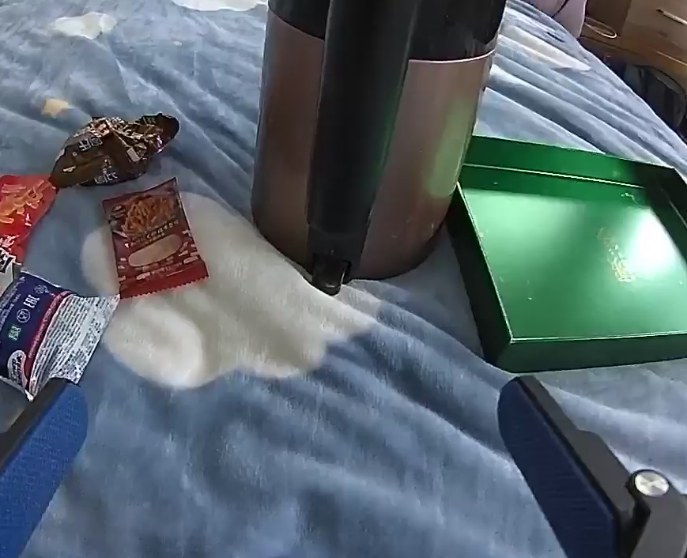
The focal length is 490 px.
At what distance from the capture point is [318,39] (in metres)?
0.214

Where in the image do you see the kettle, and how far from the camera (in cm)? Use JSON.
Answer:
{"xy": [372, 65], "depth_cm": 15.8}

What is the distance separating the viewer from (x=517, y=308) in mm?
323

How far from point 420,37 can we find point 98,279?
0.230 meters

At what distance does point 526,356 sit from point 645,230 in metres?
0.250

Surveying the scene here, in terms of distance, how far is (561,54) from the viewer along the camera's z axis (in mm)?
716

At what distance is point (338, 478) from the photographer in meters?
0.219

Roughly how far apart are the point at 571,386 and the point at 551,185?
0.225m

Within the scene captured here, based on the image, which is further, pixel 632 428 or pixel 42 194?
pixel 42 194

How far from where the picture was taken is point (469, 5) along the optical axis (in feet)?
0.650

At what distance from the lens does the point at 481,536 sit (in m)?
0.206

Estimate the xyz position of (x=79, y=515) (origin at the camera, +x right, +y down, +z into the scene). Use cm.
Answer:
(-11.9, 11.4, 18.3)

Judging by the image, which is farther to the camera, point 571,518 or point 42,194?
point 42,194

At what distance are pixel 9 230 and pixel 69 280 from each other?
0.071 meters

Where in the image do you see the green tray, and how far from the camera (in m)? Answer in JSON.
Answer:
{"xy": [609, 255], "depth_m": 0.376}

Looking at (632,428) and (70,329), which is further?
(632,428)

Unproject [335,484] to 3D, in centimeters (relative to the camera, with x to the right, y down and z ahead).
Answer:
(-0.2, 9.7, 21.7)

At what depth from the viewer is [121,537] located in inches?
7.14

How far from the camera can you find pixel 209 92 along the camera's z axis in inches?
17.19
